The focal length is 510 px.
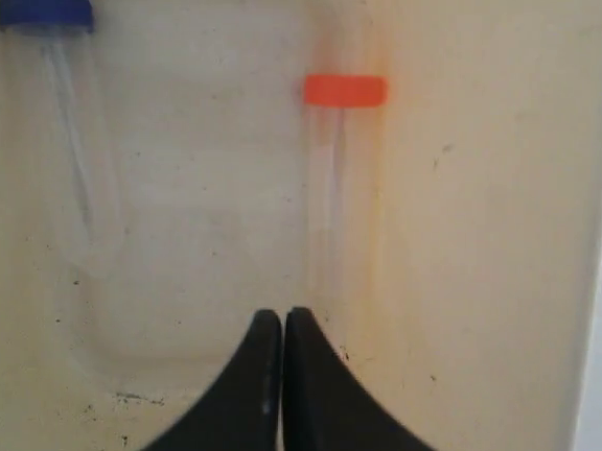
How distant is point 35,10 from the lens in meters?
0.189

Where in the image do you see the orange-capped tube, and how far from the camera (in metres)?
(325, 200), 0.251 metres

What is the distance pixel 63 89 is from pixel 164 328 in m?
0.121

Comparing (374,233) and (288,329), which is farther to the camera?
(374,233)

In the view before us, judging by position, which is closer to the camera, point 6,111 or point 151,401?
point 6,111

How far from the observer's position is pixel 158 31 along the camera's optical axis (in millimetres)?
224

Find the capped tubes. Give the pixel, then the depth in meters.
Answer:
(323,180), 0.248 meters

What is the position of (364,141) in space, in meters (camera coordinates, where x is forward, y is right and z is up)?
(0.242, 0.030, 0.040)

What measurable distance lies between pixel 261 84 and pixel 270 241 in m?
0.076

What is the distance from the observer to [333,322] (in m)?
0.269

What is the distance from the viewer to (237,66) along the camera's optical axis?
23.2cm

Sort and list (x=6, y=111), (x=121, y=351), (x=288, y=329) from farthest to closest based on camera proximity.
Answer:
(x=121, y=351) → (x=6, y=111) → (x=288, y=329)

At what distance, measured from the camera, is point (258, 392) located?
8.2 centimetres

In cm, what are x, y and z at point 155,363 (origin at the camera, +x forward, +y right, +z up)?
(26.0, -7.3, -7.0)

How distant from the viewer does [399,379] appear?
0.762 ft

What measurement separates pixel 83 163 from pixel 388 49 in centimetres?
14.4

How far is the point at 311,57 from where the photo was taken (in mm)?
235

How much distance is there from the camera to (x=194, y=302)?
0.256m

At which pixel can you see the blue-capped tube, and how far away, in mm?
[68,138], 227 mm

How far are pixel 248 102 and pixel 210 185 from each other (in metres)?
0.043
